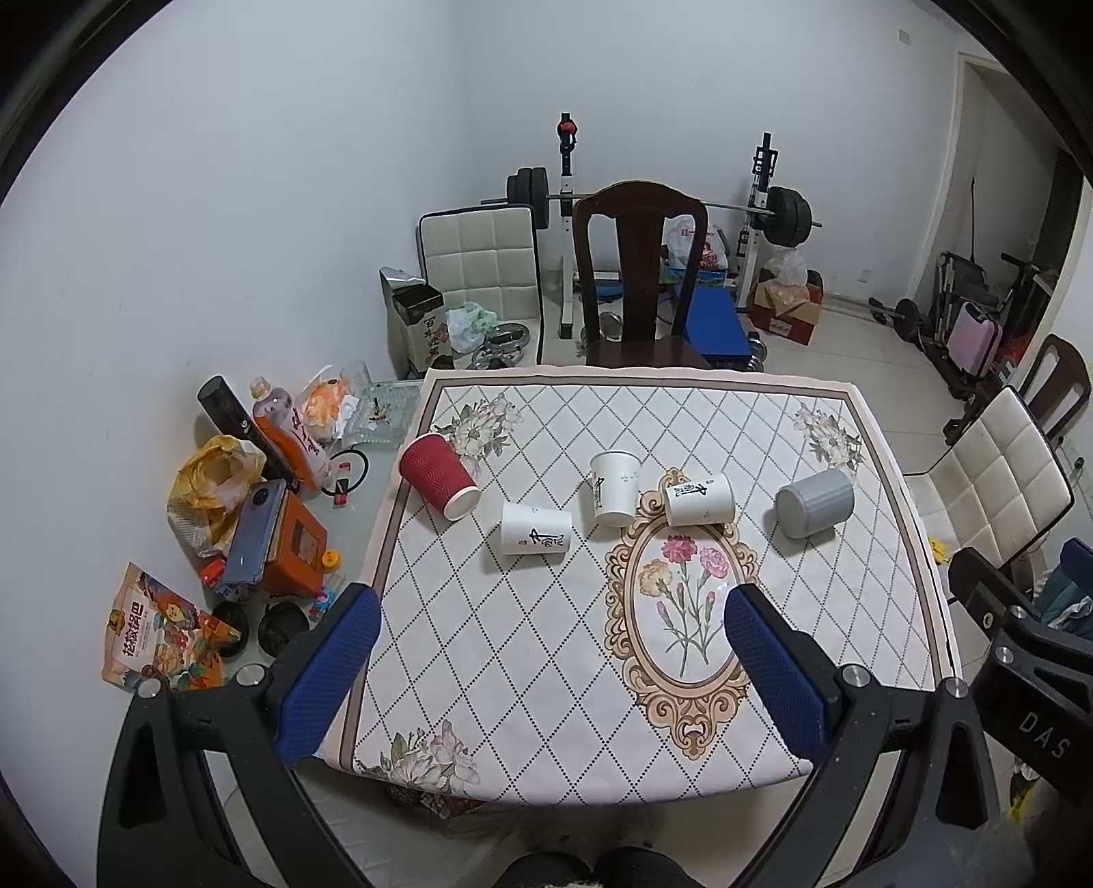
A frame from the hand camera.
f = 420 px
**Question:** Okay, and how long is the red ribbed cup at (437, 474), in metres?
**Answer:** 0.134 metres

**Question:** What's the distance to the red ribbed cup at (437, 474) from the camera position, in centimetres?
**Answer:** 57.9 centimetres

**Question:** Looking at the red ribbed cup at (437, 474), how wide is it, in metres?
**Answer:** 0.078 metres

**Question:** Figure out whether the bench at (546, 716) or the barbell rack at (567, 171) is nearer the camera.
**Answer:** the bench

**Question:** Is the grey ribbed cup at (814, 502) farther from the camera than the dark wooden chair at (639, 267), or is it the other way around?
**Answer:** the dark wooden chair

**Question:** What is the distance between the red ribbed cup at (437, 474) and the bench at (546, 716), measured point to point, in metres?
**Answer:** 0.355 metres

